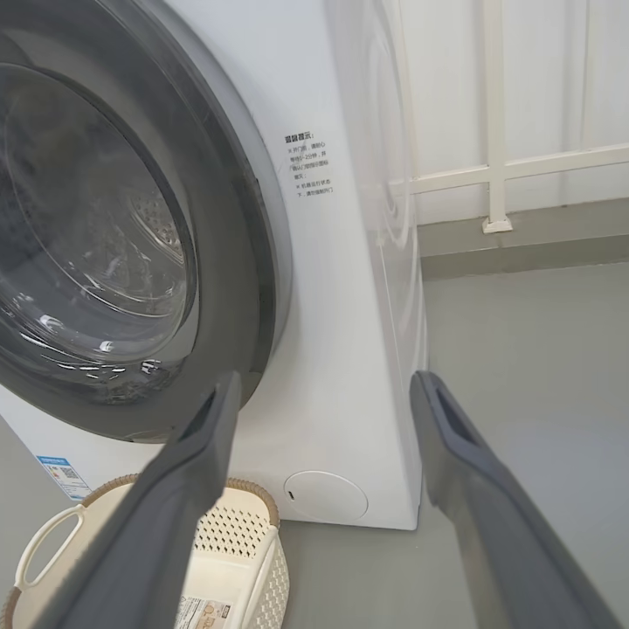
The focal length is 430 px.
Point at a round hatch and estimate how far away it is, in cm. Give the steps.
Position in the image: (325, 494)
Endpoints: (287, 494), (366, 500)
Apparent size = √((366 - 287)² + (500 - 494)²) = 79 px
Actual size ≈ 9.5 cm
Depth = focal length × actual size / apparent size = 430 × 9.5 / 79 = 51.7 cm
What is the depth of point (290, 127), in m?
0.30
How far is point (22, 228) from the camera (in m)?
0.46
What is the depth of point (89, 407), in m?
0.47
